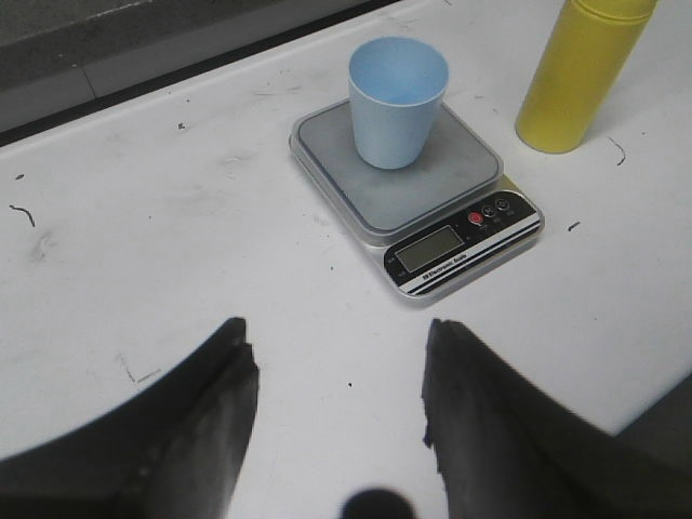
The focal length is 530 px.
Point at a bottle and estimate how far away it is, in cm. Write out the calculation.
Position in the image: (595, 35)
Endpoints: (546, 47), (611, 83)
Size in the image = sqrt((611 - 546)^2 + (83 - 47)^2) = 74 px
Physical size: about 6.1 cm
Depth = focal length * physical size / size in the image = 530 * 6.1 / 74 = 43.7 cm
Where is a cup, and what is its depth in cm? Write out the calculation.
Position in the image: (397, 72)
Endpoints: (398, 37), (398, 168)
Size in the image = 168 - 37 = 131 px
Physical size: about 10.0 cm
Depth = focal length * physical size / size in the image = 530 * 10.0 / 131 = 40.5 cm
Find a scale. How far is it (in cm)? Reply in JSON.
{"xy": [438, 221], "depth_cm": 43.5}
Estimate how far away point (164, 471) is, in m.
0.069
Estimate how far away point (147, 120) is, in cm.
51.7
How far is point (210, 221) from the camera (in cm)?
45.4
